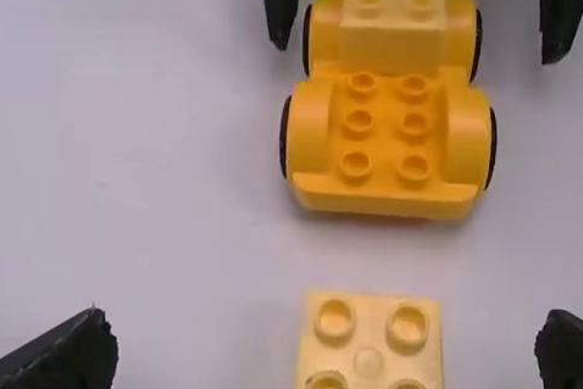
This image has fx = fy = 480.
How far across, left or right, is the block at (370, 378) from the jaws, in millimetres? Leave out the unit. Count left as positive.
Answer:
-10
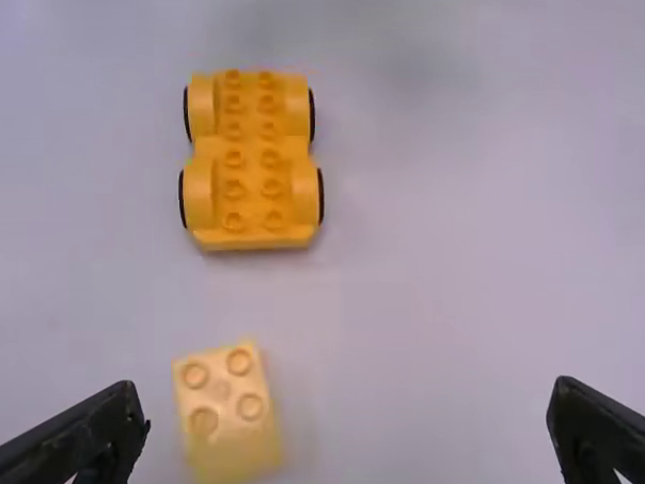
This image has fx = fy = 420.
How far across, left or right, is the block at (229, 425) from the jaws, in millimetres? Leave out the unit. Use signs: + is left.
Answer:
41
